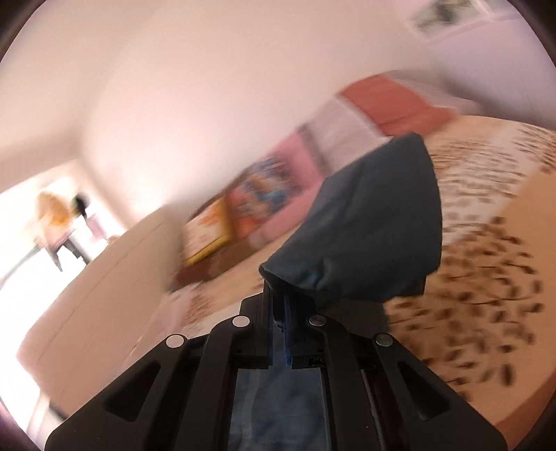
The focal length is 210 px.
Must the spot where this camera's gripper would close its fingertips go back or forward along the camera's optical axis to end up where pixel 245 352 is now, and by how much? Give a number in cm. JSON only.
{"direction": "back", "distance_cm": 6.2}

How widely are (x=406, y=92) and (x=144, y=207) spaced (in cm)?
211.8

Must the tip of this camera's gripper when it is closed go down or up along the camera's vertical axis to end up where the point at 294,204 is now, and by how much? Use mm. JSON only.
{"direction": "up", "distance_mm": 134}

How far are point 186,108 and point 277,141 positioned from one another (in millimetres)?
713

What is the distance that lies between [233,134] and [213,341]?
1481 millimetres

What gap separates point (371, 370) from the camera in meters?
0.06

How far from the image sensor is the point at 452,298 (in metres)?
0.24

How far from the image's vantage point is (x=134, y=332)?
894 mm

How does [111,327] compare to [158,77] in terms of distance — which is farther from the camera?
[158,77]

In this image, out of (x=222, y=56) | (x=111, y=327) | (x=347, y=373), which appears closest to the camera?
(x=347, y=373)

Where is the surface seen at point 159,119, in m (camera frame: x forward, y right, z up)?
(1.319, -0.881, 0.824)

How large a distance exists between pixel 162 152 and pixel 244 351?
173.8 cm

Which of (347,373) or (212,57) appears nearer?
(347,373)

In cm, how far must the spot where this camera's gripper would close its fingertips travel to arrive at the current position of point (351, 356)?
7.4

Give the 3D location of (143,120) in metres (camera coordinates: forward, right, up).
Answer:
(1.321, -1.048, 0.848)

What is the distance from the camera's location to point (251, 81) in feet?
3.91

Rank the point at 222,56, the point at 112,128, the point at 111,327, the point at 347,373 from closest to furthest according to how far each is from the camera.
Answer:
the point at 347,373 → the point at 111,327 → the point at 222,56 → the point at 112,128

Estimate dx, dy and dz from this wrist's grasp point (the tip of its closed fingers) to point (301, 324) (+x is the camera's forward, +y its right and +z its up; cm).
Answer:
(-4.7, 1.0, -0.4)

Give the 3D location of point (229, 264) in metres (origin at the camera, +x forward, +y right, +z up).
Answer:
(1.079, -0.235, -0.192)

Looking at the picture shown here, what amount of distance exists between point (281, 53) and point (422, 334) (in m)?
1.57

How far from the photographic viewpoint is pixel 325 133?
1.03 meters

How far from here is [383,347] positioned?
0.203 feet

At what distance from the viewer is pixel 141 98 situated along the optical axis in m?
1.23

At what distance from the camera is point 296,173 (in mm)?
1034

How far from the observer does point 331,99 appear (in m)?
1.11

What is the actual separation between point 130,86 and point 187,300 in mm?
1710

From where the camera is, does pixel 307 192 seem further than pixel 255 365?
Yes
